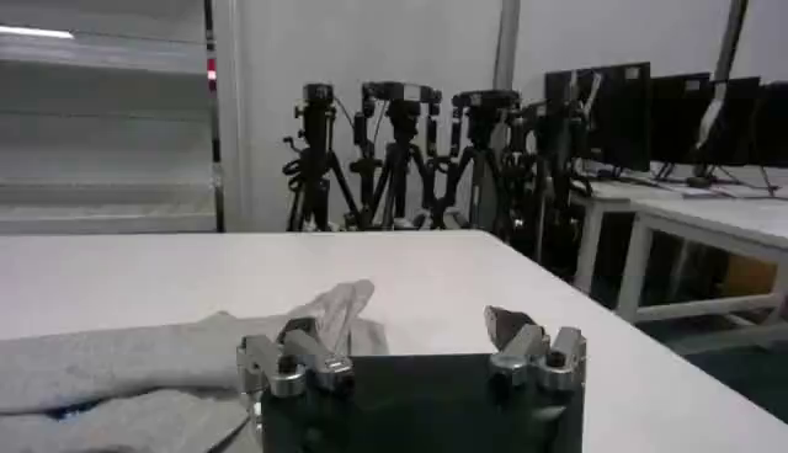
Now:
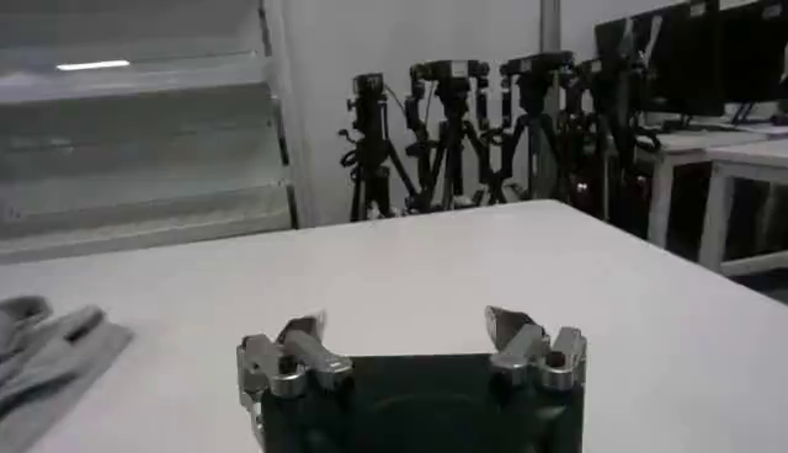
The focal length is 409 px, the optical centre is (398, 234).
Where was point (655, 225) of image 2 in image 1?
[583, 265]
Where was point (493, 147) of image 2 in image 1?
[438, 173]
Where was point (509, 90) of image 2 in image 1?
[459, 121]
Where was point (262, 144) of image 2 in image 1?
[199, 141]
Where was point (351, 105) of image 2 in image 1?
[299, 113]
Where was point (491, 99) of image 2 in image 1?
[441, 126]
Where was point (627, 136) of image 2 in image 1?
[564, 179]
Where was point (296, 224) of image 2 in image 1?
[222, 228]
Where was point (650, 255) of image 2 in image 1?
[568, 296]
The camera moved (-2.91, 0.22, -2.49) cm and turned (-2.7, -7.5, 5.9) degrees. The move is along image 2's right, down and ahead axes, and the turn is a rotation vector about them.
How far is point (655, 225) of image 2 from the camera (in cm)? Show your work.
Match in image 1: (583, 265)
Lens distortion: small
With the camera's turn undone = (583, 265) rotated by (2.7, 7.5, -5.9) degrees = (653, 224)
Disparity in x = 653 - 655 = -2 px, too small to triangulate
Depth by eye ~ 137.1 cm
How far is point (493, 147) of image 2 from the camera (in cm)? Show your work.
Match in image 1: (438, 173)
Lens distortion: small
With the camera's turn undone = (438, 173) rotated by (2.7, 7.5, -5.9) degrees = (486, 145)
Disparity in x = 486 - 493 = -7 px, too small to triangulate
Depth by eye ~ 143.1 cm
